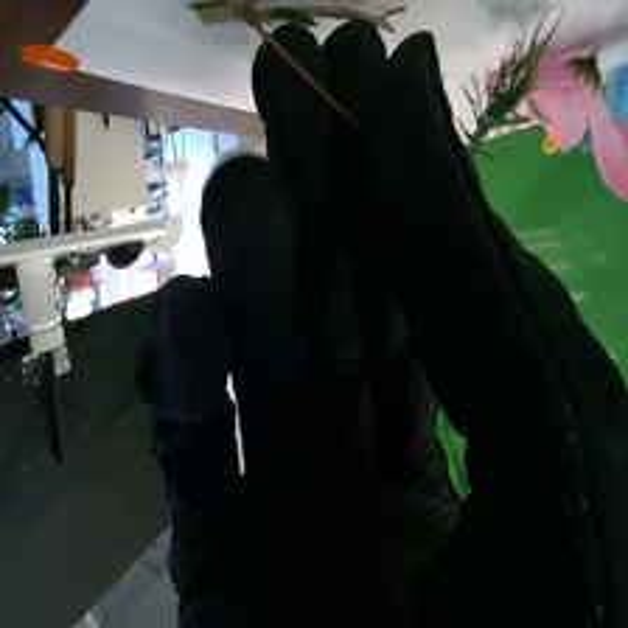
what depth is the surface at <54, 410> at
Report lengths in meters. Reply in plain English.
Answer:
Looking through the camera, the surface at <54, 410> is about 0.572 meters away.
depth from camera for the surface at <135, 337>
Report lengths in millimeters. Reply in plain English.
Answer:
The surface at <135, 337> has a depth from the camera of 706 millimeters.
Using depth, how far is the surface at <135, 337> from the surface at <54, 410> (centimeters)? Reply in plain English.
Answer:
The estimated distance from the surface at <54, 410> to the surface at <135, 337> is 16.7 centimeters.
